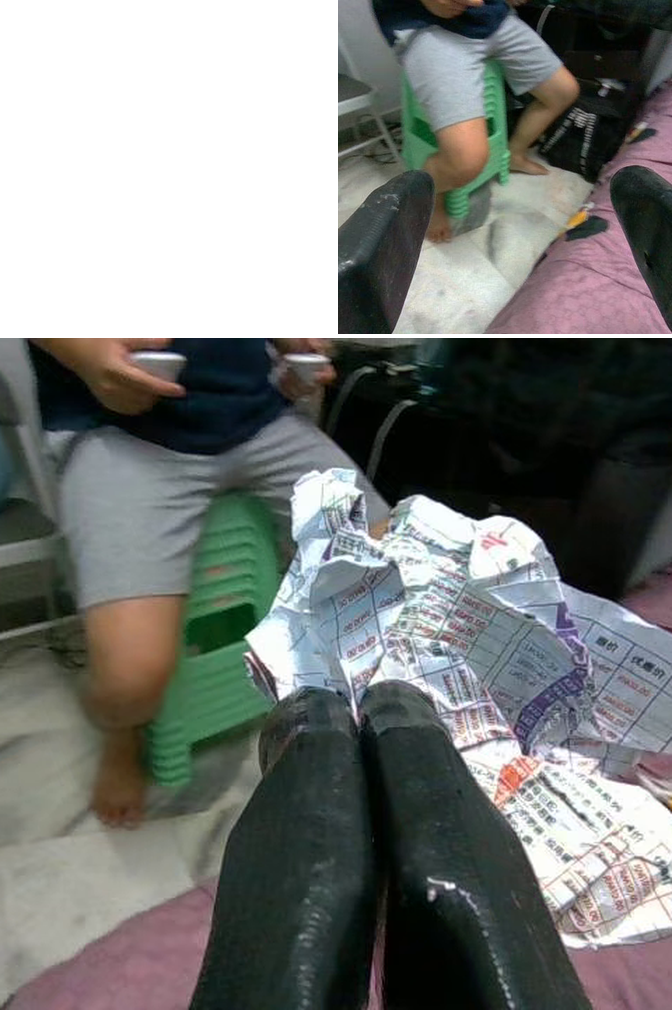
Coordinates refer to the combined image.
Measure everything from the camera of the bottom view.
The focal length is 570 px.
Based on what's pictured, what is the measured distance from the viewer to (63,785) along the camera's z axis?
1090mm

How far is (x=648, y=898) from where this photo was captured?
0.348 feet

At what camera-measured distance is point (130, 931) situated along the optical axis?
46.3 centimetres

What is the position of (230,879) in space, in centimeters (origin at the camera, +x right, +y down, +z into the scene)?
(-1.2, 2.2, 6.2)

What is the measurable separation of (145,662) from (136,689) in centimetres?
4.0

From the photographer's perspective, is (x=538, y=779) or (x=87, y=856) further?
(x=87, y=856)

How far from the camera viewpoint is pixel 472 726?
12.6 centimetres

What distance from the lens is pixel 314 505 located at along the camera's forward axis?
0.12 meters

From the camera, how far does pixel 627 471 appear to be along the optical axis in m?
0.97

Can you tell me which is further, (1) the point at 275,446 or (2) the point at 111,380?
(1) the point at 275,446

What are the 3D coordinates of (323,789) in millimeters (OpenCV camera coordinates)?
(-2, 13, 65)

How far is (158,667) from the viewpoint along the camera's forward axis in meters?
0.75

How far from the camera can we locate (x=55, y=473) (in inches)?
31.80

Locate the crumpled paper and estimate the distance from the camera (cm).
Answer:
(450,645), 12.9 cm

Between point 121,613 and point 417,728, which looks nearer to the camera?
point 417,728

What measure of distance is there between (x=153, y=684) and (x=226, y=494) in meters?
0.34

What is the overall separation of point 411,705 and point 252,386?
34.59 inches

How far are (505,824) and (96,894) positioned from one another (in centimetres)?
101.2
